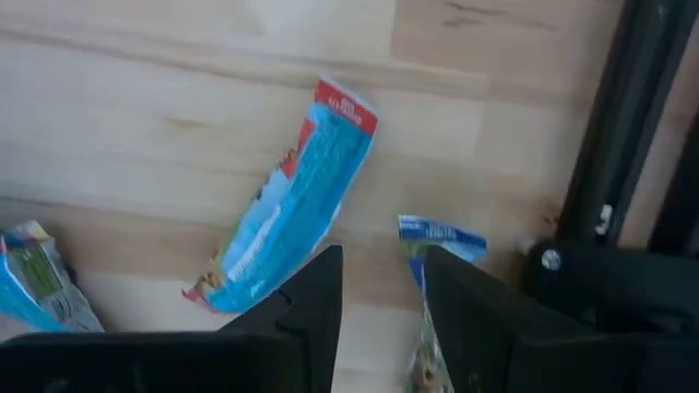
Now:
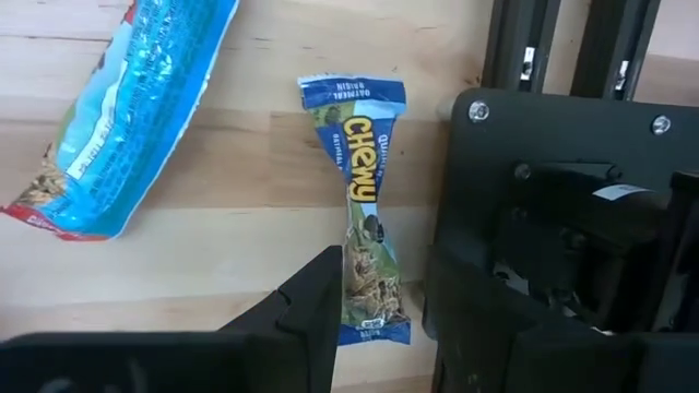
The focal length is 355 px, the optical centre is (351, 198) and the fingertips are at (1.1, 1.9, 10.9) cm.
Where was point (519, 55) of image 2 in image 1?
[596, 210]
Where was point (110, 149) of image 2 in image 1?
[258, 262]
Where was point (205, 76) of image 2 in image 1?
[338, 205]
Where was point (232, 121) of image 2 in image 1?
[342, 237]
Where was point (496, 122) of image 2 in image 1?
[568, 272]
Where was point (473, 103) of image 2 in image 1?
[547, 252]
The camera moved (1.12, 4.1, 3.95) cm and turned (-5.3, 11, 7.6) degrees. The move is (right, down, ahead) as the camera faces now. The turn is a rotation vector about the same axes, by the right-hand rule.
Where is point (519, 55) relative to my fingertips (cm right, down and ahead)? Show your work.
Same point in image 1: (596, 210)
Lens distortion: small
Corrected for the turn = (596, 210) rotated by (5.3, -11, -7.6) degrees = (505, 152)
Parallax in y = 152 - 55 = 97 px
Pixels from centre = 152 - 198 = -46 px
Depth = (focal length * move down - pixels from centre * move ahead) / parallax = (355 * 4.1 - (-46) * 3.95) / 97 = (1455.5 - (-181.7)) / 97 = 1637.2 / 97 = 16.9 cm
Right of the camera = (x - centre x) * depth / focal length = (519 - 351) * 16.9 / 355 = 8.0 cm
Down from the camera = (y - centre y) * depth / focal length = (55 - 198) * 16.9 / 355 = -6.8 cm
From the fingertips = (right, down, depth) - fingertips = (8.0, -6.8, 16.9) - (1.1, 1.9, 10.9) = (6.9, -8.7, 6.0) cm
Would the fingertips close on that exact spot? no
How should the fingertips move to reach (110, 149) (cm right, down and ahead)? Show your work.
Same point in image 1: (258, 262)
Lens distortion: small
Corrected for the turn = (258, 262) rotated by (5.3, -11, -7.6) degrees = (190, 249)
Parallax in y = 249 - 149 = 100 px
Pixels from centre = 249 - 198 = 51 px
Depth = (focal length * move down - pixels from centre * move ahead) / parallax = (355 * 4.1 - 51 * 3.95) / 100 = (1455.5 - 201.45) / 100 = 1254.05 / 100 = 12.5 cm
Right of the camera = (x - centre x) * depth / focal length = (110 - 351) * 12.5 / 355 = -8.5 cm
Down from the camera = (y - centre y) * depth / focal length = (149 - 198) * 12.5 / 355 = -1.7 cm
From the fingertips = (right, down, depth) - fingertips = (-8.5, -1.7, 12.5) - (1.1, 1.9, 10.9) = (-9.6, -3.6, 1.6) cm
Would the fingertips close on that exact spot? no
